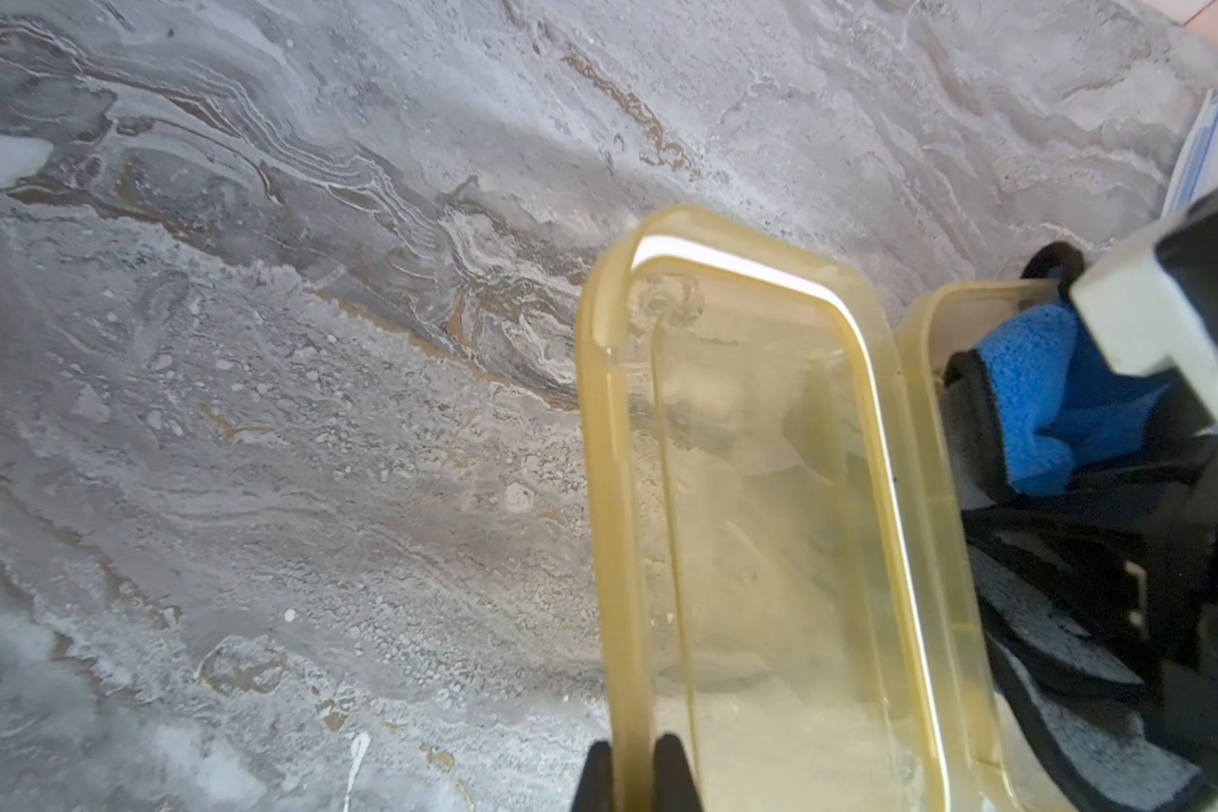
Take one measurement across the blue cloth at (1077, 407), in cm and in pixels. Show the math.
Physical span ≈ 5.0 cm
Endpoints: (1025, 312), (1106, 460)
Span in pixels = √((1106 − 1025)² + (460 − 312)²) = 169 px
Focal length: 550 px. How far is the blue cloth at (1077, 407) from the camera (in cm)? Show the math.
Depth = focal length × physical span ÷ span in pixels = 550 × 5.0 ÷ 169 = 16.3 cm
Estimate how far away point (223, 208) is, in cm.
18.0
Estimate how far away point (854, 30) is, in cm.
28.3
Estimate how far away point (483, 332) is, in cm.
20.1
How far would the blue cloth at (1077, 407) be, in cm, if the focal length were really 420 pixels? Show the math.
Depth = focal length × physical span ÷ span in pixels = 420 × 5.0 ÷ 169 = 12.4 cm
